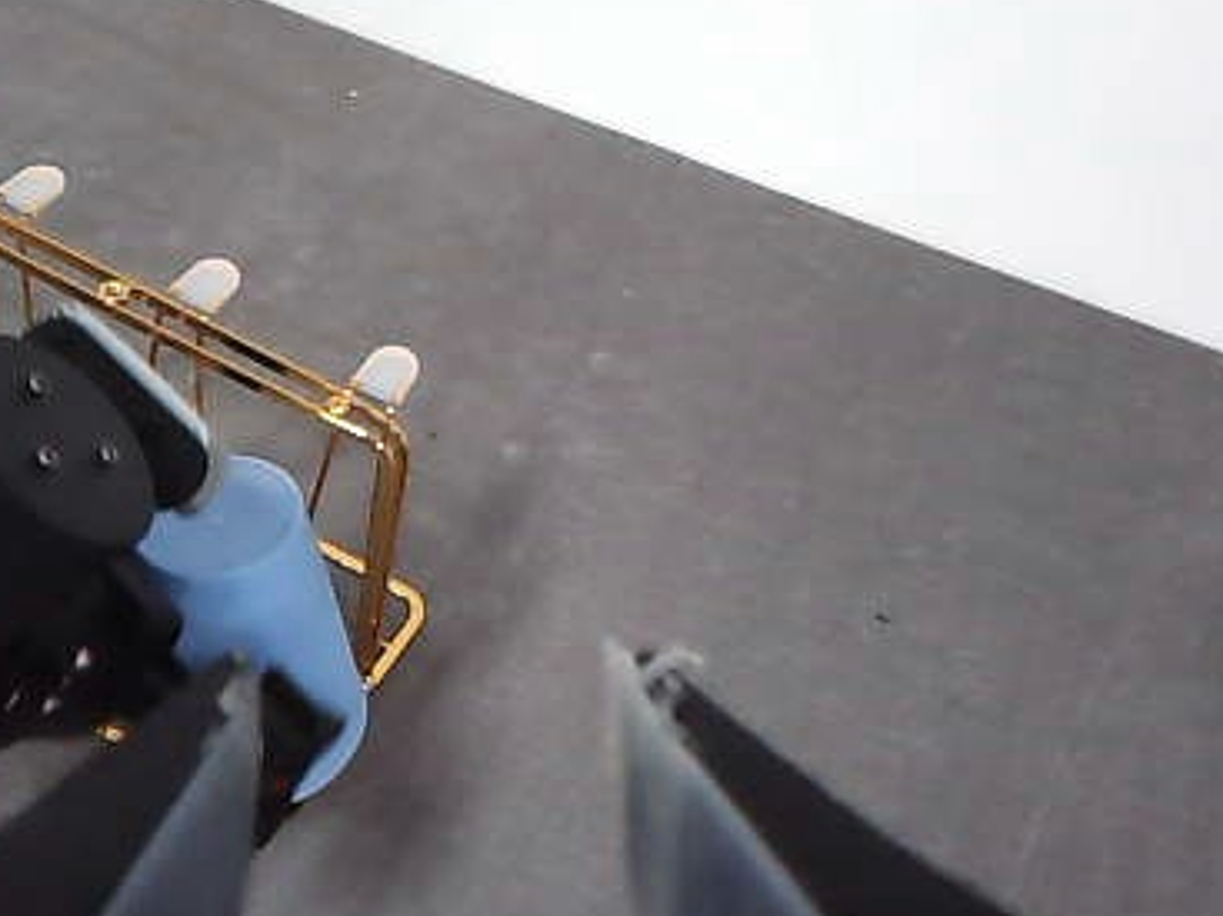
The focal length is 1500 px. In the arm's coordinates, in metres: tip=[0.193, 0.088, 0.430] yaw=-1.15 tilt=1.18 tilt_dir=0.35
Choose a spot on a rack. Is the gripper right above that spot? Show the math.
Rack: at (118, 294)
Where the gripper would land: below the picture
Error right in the picture ≈ -0.073 m
Error up in the picture ≈ 0.307 m
Picture right, in the arm's axes = (cos(yaw), sin(yaw)) = (cos(-1.15), sin(-1.15)) = (0.408, -0.913)
Picture up, in the arm's axes = (-sin(yaw), cos(yaw)) = (0.913, 0.408)
Move = error right × picture right + error up × picture up = -0.073 × (0.408, -0.913) + 0.307 × (0.913, 0.408) = (0.251, 0.192) m
Target = tip + move = (0.193, 0.088) + (0.251, 0.192) = (0.444, 0.280) m
Length of the move = √(0.251² + 0.192²) = 0.316 m
Lined up (within 0.02 m)? 0.316 ≥ 0.02, so no
